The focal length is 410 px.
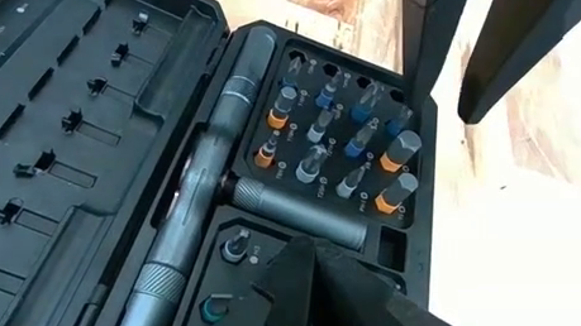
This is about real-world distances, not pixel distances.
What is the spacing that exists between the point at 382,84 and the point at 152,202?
10.8cm

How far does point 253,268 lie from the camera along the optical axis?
0.396 ft

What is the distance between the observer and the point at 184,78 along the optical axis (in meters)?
0.155

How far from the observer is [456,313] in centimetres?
15.2

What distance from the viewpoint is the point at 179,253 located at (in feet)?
0.368

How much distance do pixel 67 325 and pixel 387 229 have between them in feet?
0.333

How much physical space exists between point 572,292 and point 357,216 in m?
0.107

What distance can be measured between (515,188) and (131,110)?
171 mm

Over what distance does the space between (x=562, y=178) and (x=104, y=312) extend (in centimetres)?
21.2

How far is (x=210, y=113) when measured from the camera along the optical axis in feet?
0.470

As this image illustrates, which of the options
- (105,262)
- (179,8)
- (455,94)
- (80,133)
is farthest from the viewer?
(455,94)

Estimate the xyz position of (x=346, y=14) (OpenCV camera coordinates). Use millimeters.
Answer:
(29, -79, 226)

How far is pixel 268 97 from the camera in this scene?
0.516ft

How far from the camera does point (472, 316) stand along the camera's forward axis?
0.503 ft

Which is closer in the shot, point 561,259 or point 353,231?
point 353,231

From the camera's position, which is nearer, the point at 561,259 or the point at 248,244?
the point at 248,244

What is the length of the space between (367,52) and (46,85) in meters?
0.148

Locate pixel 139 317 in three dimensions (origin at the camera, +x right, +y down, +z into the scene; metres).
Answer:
(-0.039, 0.040, 0.100)

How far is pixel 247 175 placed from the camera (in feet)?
0.439

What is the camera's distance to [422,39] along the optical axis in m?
0.135

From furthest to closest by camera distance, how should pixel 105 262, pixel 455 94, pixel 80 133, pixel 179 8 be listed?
pixel 455 94 → pixel 179 8 → pixel 80 133 → pixel 105 262

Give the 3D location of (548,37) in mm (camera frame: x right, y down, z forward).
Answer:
(78, -38, 132)

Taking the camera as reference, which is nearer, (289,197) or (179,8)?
(289,197)
